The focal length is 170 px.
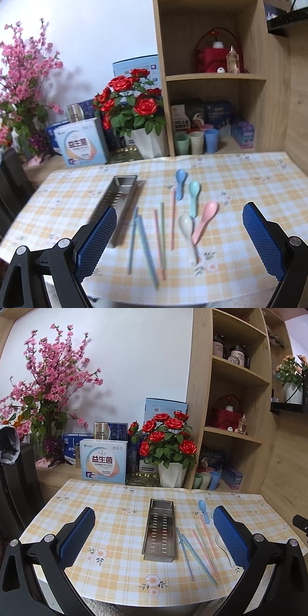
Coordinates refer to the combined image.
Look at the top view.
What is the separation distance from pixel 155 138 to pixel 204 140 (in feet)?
0.790

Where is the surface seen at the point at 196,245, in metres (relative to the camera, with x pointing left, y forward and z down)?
(-0.097, 0.361, 0.219)

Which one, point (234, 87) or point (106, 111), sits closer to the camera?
point (106, 111)

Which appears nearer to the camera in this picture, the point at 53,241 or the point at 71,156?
the point at 53,241

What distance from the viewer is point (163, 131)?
74.3cm

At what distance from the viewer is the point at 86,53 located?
35.22 inches

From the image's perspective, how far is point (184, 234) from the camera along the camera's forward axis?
1.306 ft

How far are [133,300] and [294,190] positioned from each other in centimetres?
58.0

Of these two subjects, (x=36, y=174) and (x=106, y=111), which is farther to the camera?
(x=36, y=174)

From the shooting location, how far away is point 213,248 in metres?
0.343

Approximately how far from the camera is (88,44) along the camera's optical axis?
2.840 feet

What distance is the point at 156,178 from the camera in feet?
2.122

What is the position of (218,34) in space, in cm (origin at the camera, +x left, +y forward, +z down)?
(-31.5, 70.9, -64.5)

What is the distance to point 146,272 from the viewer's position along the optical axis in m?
0.320

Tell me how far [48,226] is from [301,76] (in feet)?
3.574

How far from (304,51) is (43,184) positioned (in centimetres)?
130.3

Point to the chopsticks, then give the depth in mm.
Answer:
(147, 252), 367 mm

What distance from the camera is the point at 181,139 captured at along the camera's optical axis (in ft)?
2.552
